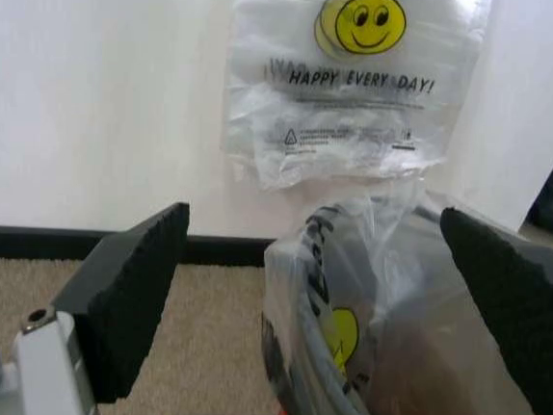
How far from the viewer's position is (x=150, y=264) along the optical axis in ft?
0.31

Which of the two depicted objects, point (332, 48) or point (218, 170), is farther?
point (218, 170)

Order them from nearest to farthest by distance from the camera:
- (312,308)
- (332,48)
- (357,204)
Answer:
(312,308), (357,204), (332,48)

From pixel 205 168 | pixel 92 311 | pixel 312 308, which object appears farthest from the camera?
pixel 205 168

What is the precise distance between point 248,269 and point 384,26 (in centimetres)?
39.3

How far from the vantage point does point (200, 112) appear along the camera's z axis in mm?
477

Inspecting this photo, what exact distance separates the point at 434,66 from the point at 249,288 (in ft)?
1.34

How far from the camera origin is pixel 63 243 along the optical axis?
1.788 feet

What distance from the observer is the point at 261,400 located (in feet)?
1.53

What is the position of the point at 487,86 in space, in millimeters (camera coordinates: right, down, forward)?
(360, -155, 520)

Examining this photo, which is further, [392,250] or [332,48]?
[332,48]

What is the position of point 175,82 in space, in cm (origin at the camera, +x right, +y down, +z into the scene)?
(-14.4, -13.5, 45.4)

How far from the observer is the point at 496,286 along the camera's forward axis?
0.09 m

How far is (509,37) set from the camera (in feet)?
1.60

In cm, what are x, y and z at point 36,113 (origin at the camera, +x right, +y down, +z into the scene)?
(-34.0, -10.0, 45.0)

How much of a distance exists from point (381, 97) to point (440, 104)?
91 millimetres

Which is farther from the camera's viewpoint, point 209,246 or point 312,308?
point 209,246

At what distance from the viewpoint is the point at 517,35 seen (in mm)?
489

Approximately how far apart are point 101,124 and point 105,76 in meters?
0.06

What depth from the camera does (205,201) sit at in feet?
1.80

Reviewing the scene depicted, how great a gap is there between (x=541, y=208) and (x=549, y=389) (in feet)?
3.47

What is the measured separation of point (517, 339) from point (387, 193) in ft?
0.80

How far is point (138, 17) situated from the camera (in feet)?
1.35
